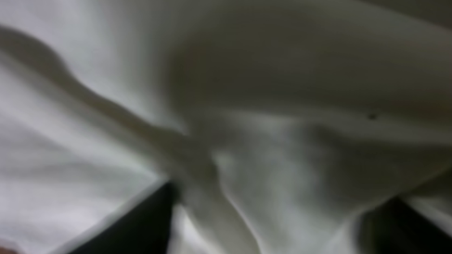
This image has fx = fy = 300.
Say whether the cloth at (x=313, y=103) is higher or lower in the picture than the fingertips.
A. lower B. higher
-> B
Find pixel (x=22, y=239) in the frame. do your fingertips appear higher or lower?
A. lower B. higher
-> B
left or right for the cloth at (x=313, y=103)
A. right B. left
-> A
